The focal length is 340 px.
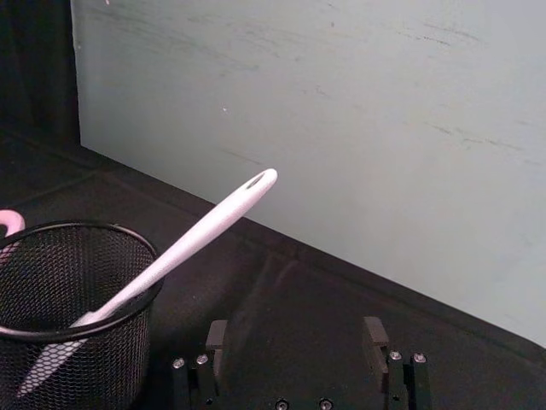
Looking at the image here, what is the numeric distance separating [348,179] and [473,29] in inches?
12.76

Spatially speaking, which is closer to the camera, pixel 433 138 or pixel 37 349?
pixel 37 349

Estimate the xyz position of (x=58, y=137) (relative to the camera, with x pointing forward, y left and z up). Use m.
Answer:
(0.509, 0.327, 0.103)

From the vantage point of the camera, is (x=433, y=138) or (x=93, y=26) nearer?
(x=433, y=138)

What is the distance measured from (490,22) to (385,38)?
155mm

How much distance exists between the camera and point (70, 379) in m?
0.167

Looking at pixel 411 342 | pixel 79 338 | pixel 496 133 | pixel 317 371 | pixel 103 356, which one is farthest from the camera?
pixel 496 133

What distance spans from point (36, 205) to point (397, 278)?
0.677 metres

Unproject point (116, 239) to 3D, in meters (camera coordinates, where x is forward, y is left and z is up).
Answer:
(0.215, 0.100, -0.022)

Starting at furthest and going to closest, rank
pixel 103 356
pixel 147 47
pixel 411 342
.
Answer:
pixel 147 47
pixel 411 342
pixel 103 356

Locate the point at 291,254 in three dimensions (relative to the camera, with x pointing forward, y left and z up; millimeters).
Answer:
(395, -22, -58)

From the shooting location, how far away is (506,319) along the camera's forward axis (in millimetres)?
693

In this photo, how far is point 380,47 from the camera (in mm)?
581

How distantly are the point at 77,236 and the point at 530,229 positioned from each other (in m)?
0.715

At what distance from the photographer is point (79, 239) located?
0.212 metres

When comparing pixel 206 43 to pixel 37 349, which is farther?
pixel 206 43

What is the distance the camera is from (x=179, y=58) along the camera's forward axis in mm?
726

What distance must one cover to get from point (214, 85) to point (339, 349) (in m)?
0.601

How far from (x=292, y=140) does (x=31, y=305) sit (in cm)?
57.0

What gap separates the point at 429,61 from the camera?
56.3 centimetres

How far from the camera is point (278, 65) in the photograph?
65.5cm

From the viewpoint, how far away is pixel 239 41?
66.5 cm

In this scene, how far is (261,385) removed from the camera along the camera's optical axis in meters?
0.258
